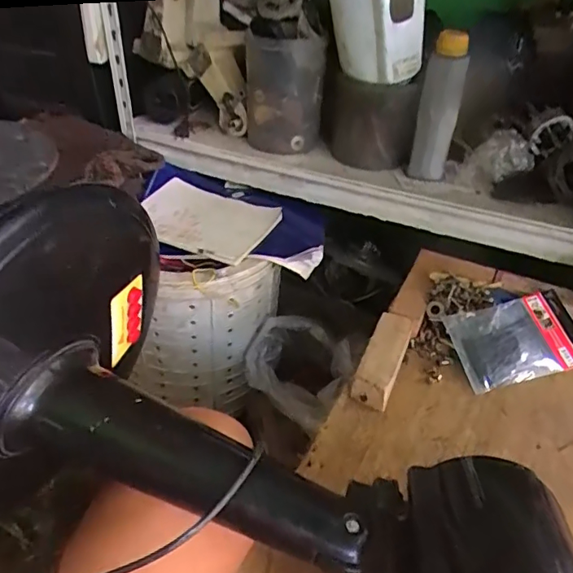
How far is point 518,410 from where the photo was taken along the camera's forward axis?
0.55 metres

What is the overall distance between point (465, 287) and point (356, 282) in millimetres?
244

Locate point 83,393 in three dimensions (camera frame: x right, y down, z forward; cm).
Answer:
(-16.5, 8.7, 41.5)

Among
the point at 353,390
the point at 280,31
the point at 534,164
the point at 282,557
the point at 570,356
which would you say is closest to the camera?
the point at 282,557

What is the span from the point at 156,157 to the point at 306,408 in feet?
1.55

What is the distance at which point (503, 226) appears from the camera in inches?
28.35

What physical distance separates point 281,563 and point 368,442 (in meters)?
0.15

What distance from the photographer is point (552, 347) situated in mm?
612

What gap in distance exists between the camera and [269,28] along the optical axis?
79.1 centimetres

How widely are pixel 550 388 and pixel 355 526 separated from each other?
1.095 feet

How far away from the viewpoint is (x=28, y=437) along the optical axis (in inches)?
15.42

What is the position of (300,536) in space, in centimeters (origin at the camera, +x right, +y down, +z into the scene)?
(1.0, 17.7, 36.0)

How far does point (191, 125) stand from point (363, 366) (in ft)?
1.94

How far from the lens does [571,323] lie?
0.64m

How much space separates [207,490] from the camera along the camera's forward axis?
39.6cm

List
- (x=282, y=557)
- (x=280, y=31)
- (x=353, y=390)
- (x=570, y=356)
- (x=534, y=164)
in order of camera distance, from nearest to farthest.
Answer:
(x=282, y=557)
(x=353, y=390)
(x=570, y=356)
(x=534, y=164)
(x=280, y=31)

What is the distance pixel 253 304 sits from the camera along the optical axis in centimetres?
75.6

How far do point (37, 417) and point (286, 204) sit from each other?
0.53 m

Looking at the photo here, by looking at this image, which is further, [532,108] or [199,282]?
[532,108]

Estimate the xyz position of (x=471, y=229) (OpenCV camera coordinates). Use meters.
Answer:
(0.272, -0.083, 0.748)

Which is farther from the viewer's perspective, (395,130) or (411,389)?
(395,130)

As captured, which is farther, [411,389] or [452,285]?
[452,285]

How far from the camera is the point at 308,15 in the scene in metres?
0.80
